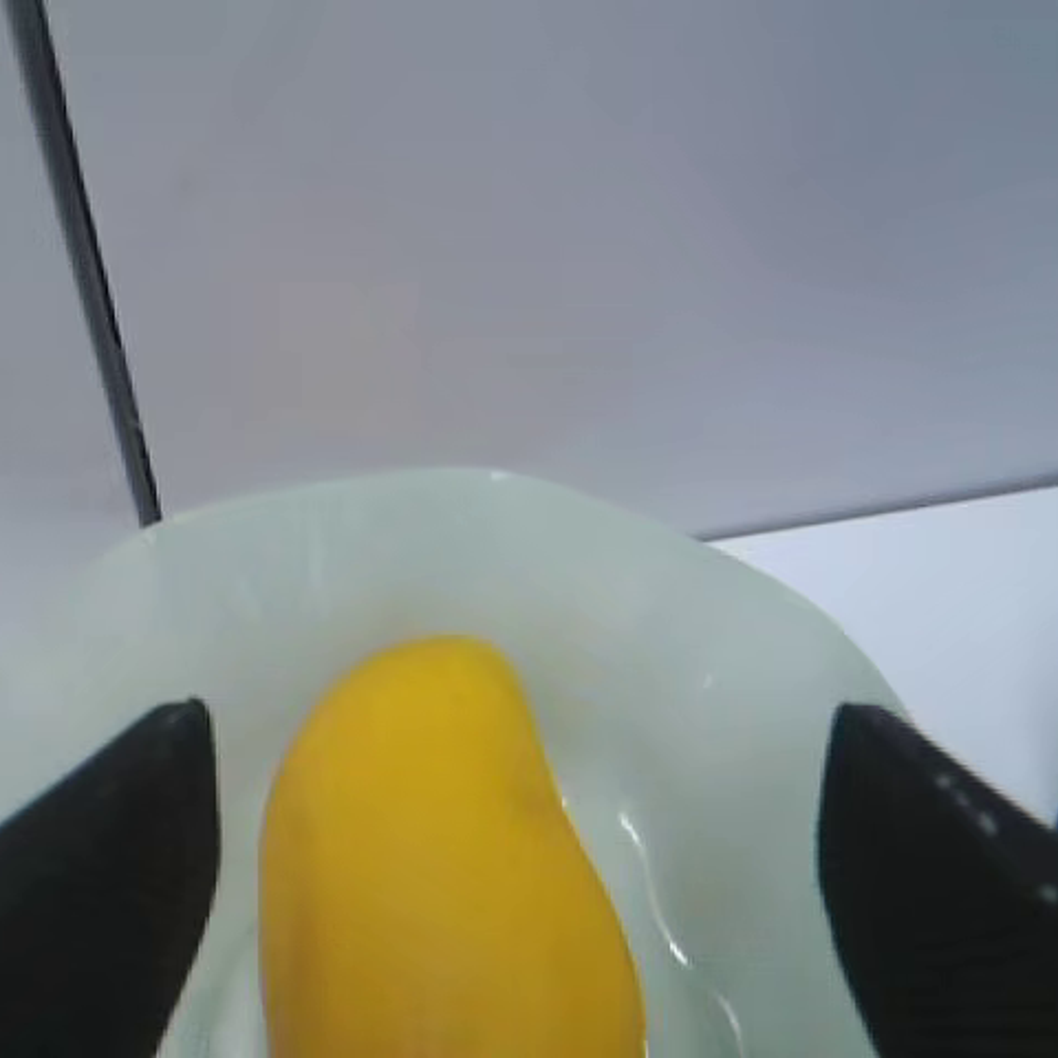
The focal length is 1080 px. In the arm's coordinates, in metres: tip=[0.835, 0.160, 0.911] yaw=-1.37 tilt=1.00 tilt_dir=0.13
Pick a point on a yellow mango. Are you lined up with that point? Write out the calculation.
Yellow mango: at (439, 924)
Where the gripper would land, going straight down: (457, 973)
Gap right in the image ~ -0.003 m
Gap up in the image ~ 0.008 m
Image right, in the arm's axes = (cos(yaw), sin(yaw)) = (cos(-1.37), sin(-1.37)) = (0.199, -0.980)
Image up, in the arm's axes = (-sin(yaw), cos(yaw)) = (0.980, 0.199)
Move = gap right * image right + gap up * image up = -0.003 * (0.199, -0.980) + 0.008 * (0.980, 0.199) = (0.007, 0.005) m
Target = tip + move = (0.835, 0.160) + (0.007, 0.005) = (0.842, 0.165) m
Length of the move = sqrt(0.007**2 + 0.005**2) = 0.009 m
Lined up (within 0.02 m)? 0.009 < 0.02, so yes
